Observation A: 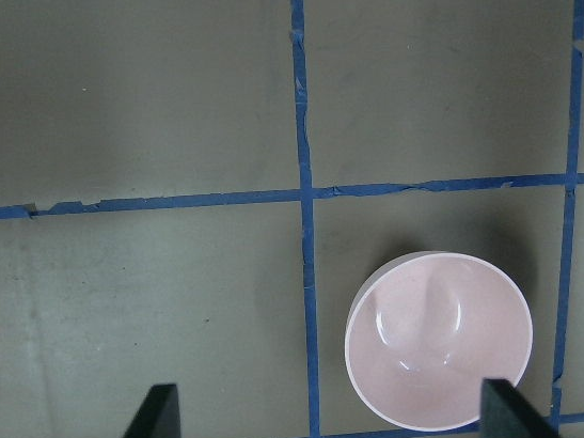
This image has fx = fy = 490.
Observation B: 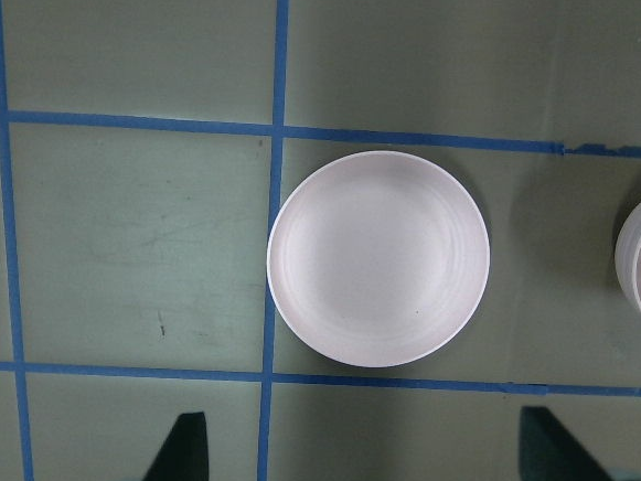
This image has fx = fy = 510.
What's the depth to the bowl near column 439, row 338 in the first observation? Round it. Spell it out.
forty-five centimetres

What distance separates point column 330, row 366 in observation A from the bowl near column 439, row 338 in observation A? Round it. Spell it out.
ten centimetres

